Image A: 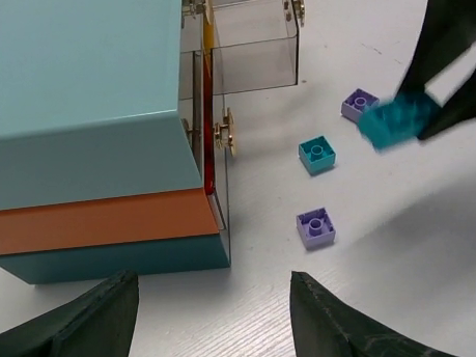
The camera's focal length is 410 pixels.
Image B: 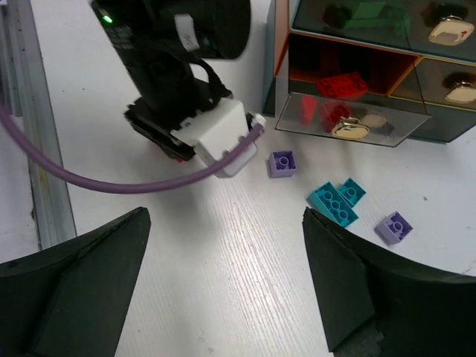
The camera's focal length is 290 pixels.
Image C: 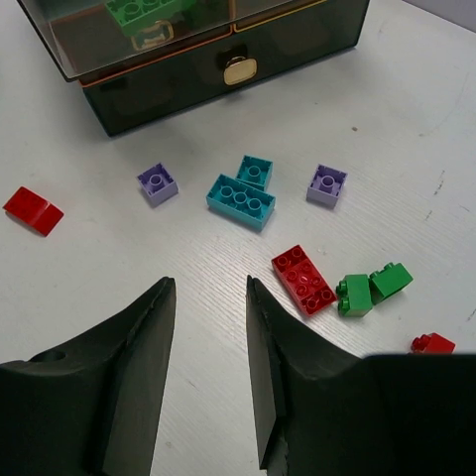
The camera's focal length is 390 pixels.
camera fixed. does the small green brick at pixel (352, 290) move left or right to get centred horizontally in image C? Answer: Left
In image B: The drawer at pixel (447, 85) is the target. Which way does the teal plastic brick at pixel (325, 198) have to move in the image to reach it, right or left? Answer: Right
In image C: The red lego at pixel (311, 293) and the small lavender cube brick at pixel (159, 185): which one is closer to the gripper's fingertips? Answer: The red lego
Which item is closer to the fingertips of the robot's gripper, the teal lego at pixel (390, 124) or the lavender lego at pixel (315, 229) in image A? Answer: The teal lego
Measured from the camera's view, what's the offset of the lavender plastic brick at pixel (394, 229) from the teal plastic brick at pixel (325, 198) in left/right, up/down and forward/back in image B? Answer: Right by 0.088 meters, then down by 0.039 meters, then back by 0.018 meters
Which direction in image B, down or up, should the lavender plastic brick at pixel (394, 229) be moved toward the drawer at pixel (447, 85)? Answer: Up
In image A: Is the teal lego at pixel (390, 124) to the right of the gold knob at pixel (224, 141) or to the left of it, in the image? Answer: Right
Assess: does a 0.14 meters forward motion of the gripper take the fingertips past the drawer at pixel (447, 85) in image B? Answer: No
